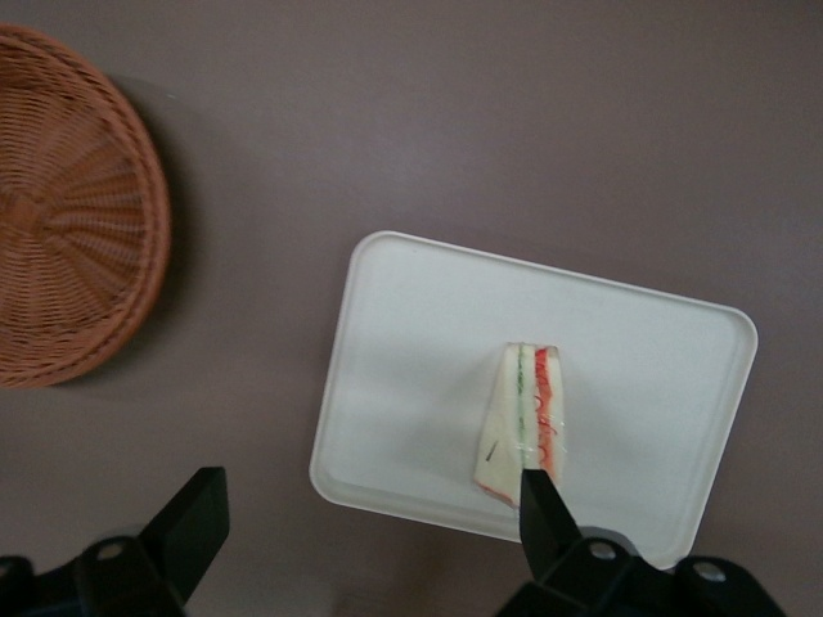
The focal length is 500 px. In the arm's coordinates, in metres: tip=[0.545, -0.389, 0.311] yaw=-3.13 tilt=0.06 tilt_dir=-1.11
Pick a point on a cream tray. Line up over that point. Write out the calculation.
Cream tray: pixel (412, 361)
Where the gripper would land: (408, 334)
Gap right in the image ≈ 0.004 m
Gap up in the image ≈ -0.026 m
Image right, in the arm's axes = (cos(yaw), sin(yaw)) = (cos(-3.13), sin(-3.13)) = (-1.000, -0.012)
Image up, in the arm's axes = (-sin(yaw), cos(yaw)) = (0.012, -1.000)
Move = gap right × image right + gap up × image up = 0.004 × (-1.000, -0.012) + (-0.026) × (0.012, -1.000) = (-0.004, 0.026) m
Goal = tip + move = (0.545, -0.389) + (-0.004, 0.026) = (0.541, -0.363) m
Length of the move = √((-0.004)² + 0.026²) = 0.026 m
Lined up before the move (within 0.02 m)? 0.026 ≥ 0.02, so no
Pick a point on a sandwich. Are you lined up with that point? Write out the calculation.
Sandwich: pixel (526, 419)
Where the gripper would land: (408, 334)
Gap right in the image ≈ 0.105 m
Gap up in the image ≈ -0.073 m
Image right, in the arm's axes = (cos(yaw), sin(yaw)) = (cos(-3.13), sin(-3.13)) = (-1.000, -0.012)
Image up, in the arm's axes = (-sin(yaw), cos(yaw)) = (0.012, -1.000)
Move = gap right × image right + gap up × image up = 0.105 × (-1.000, -0.012) + (-0.073) × (0.012, -1.000) = (-0.106, 0.072) m
Goal = tip + move = (0.545, -0.389) + (-0.106, 0.072) = (0.439, -0.317) m
Length of the move = √((-0.106)² + 0.072²) = 0.128 m
Lined up (within 0.02 m)? 0.128 ≥ 0.02, so no
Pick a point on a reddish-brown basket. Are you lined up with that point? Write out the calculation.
Reddish-brown basket: pixel (63, 219)
Where the gripper would land: (408, 334)
Gap right in the image ≈ -0.304 m
Gap up in the image ≈ 0.110 m
Image right, in the arm's axes = (cos(yaw), sin(yaw)) = (cos(-3.13), sin(-3.13)) = (-1.000, -0.012)
Image up, in the arm's axes = (-sin(yaw), cos(yaw)) = (0.012, -1.000)
Move = gap right × image right + gap up × image up = -0.304 × (-1.000, -0.012) + 0.110 × (0.012, -1.000) = (0.305, -0.106) m
Goal = tip + move = (0.545, -0.389) + (0.305, -0.106) = (0.850, -0.495) m
Length of the move = √(0.305² + (-0.106)²) = 0.323 m
Lined up (within 0.02 m)? 0.323 ≥ 0.02, so no
